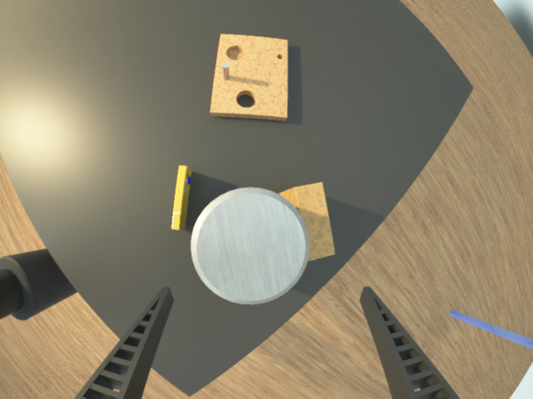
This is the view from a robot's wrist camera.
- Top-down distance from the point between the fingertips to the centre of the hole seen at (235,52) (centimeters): 22.6 cm
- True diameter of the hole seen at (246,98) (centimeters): 2.2 cm
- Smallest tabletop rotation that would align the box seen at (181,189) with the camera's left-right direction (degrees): 84°
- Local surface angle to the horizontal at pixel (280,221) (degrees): 0°
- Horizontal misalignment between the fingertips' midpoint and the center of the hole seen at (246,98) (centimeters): 16.3 cm
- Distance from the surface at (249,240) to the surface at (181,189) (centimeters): 10.6 cm
